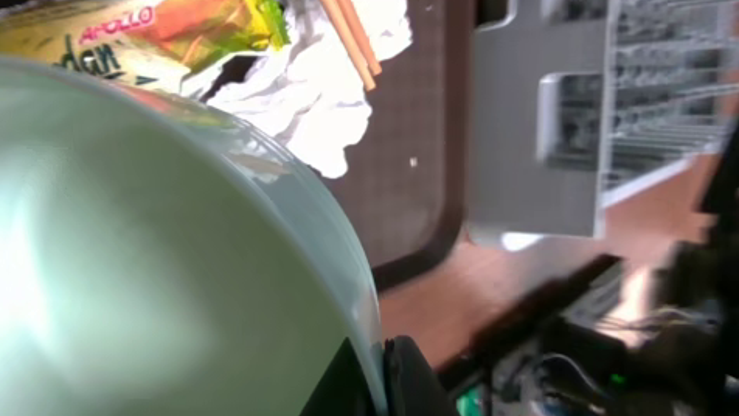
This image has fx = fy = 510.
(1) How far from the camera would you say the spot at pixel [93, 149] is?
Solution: Estimated at 0.112 meters.
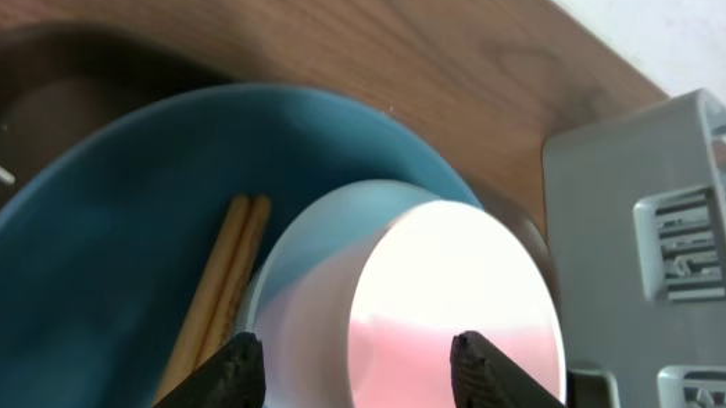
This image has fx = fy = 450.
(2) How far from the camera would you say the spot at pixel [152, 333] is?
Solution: Estimated at 0.152 meters.
